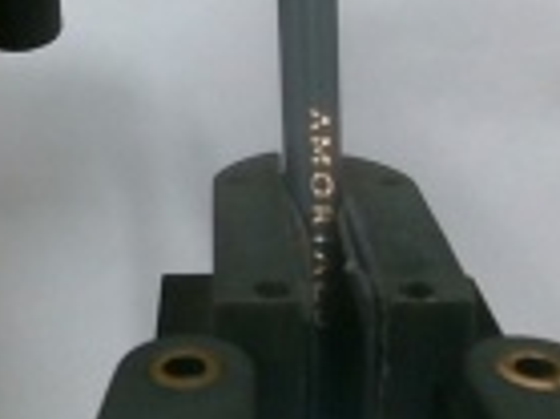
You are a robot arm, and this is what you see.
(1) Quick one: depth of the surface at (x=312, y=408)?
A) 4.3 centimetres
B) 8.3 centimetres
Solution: B
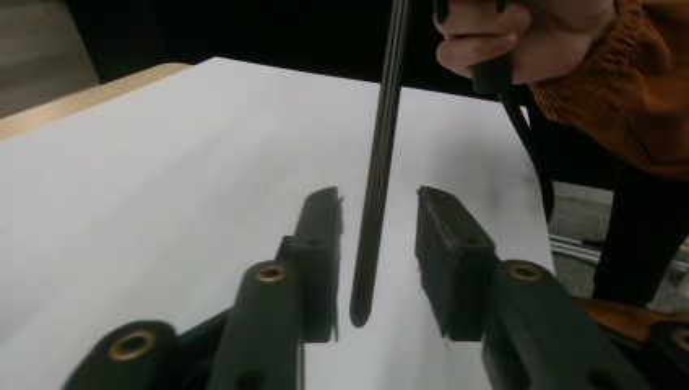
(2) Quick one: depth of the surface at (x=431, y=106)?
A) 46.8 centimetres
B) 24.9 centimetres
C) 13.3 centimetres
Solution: A
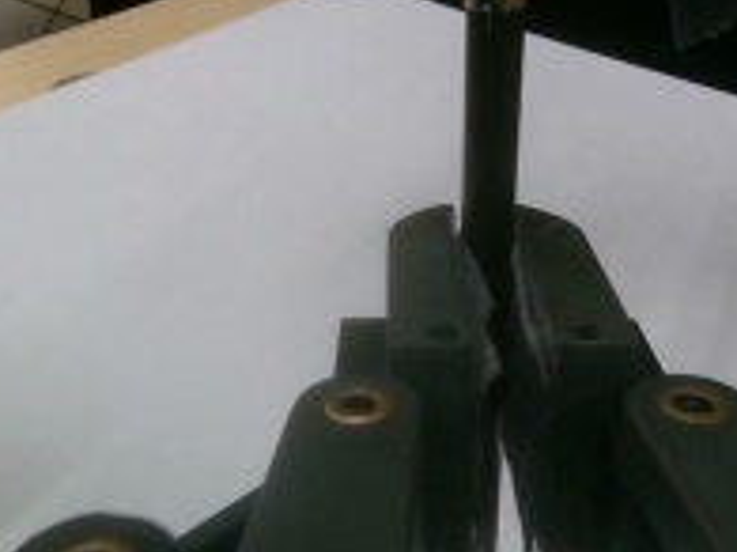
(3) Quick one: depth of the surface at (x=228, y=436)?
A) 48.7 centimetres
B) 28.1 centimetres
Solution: B
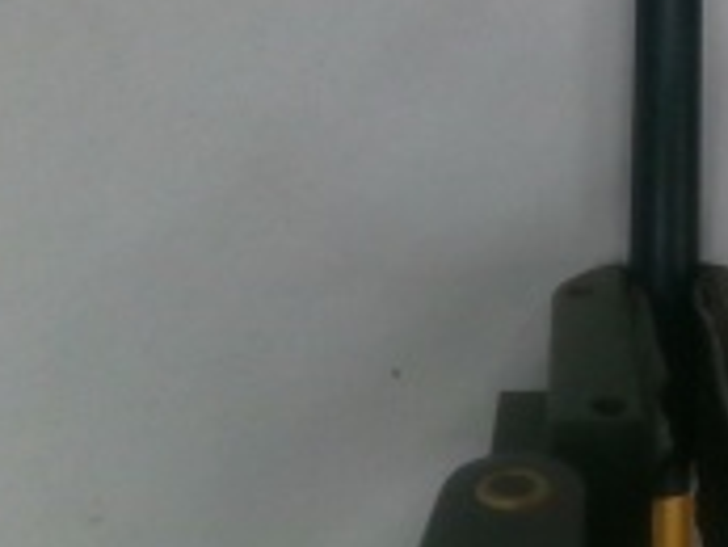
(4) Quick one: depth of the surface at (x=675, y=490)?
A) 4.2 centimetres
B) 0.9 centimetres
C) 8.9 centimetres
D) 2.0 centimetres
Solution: C
